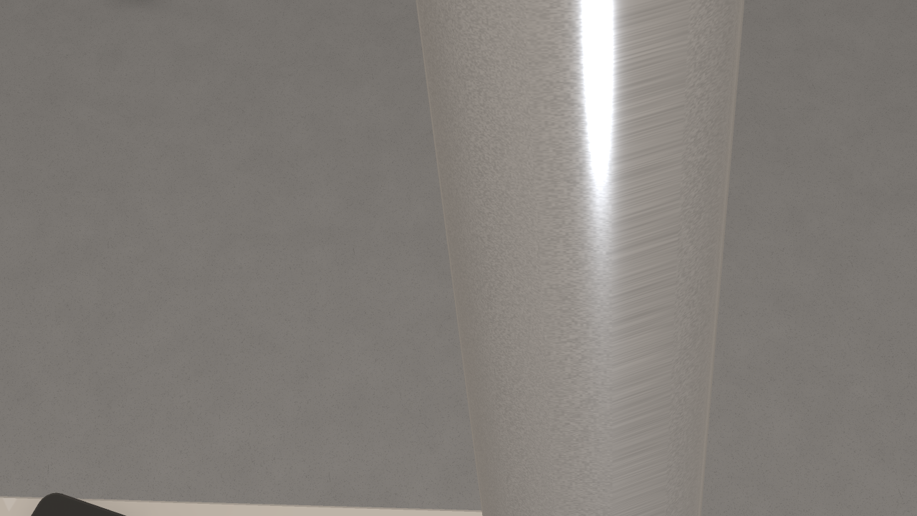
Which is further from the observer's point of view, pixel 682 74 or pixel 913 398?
pixel 913 398

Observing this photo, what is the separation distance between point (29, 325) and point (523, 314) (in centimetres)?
155.5

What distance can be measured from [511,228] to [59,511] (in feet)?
1.814

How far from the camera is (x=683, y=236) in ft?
0.925

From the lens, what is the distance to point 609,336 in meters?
0.295

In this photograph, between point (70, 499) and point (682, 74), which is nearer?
point (682, 74)

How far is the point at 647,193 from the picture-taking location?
0.878 ft

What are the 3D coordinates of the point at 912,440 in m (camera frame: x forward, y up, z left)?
(1.595, -0.251, -0.624)

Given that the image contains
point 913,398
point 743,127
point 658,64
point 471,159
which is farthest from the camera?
point 743,127

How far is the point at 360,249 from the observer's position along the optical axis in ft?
5.880

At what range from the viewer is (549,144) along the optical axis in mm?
256

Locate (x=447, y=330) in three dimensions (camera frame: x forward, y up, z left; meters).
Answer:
(1.702, -0.107, 0.016)

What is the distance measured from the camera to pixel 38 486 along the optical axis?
1.554 metres

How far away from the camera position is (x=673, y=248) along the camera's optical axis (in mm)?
282

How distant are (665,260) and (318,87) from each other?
69.61 inches

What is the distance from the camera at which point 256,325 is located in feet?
5.602

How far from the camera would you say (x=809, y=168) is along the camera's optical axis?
1.892 metres

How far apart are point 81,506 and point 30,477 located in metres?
0.902

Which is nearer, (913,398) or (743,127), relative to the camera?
(913,398)

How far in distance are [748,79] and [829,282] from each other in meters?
0.436

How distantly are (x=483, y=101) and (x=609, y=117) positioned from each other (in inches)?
1.11

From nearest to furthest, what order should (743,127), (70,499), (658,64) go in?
(658,64), (70,499), (743,127)

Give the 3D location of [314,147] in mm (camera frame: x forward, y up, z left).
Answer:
(1919, 183, 239)
